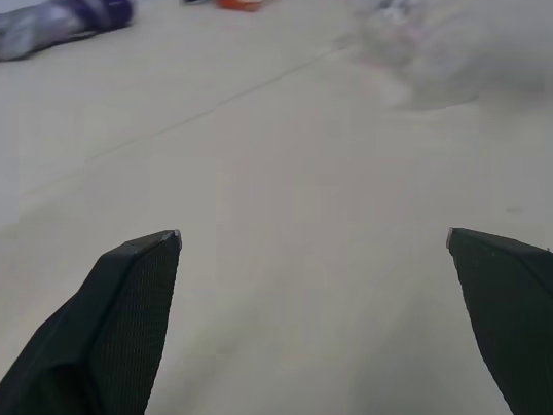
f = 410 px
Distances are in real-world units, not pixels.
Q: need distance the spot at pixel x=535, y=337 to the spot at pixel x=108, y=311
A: The distance separating the spot at pixel x=535, y=337 and the spot at pixel x=108, y=311 is roughly 7.1 centimetres.
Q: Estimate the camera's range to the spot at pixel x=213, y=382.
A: The distance from the camera to the spot at pixel x=213, y=382 is 13.2 centimetres.
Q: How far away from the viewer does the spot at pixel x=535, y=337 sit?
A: The image puts the spot at pixel x=535, y=337 at a depth of 6.8 centimetres.
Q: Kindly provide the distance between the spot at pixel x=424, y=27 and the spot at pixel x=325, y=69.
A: The Euclidean distance from the spot at pixel x=424, y=27 to the spot at pixel x=325, y=69 measures 8.9 centimetres.
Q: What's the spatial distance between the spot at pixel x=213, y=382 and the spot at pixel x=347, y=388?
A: A string stretched from the spot at pixel x=213, y=382 to the spot at pixel x=347, y=388 would measure 4.4 centimetres.
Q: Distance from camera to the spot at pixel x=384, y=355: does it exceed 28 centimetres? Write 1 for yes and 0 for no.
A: 0
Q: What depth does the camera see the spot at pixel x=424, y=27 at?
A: The camera is separated from the spot at pixel x=424, y=27 by 31.8 centimetres.
